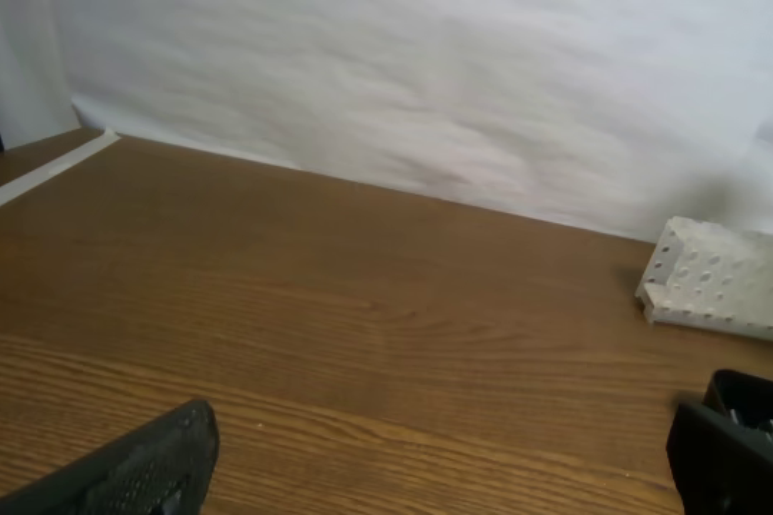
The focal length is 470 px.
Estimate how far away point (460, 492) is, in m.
0.27
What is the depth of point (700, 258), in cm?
43.1
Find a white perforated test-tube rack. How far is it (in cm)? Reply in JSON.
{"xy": [766, 286], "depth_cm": 43.8}
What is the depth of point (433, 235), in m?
0.55
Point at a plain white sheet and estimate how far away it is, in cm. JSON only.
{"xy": [600, 115], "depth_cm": 56.2}
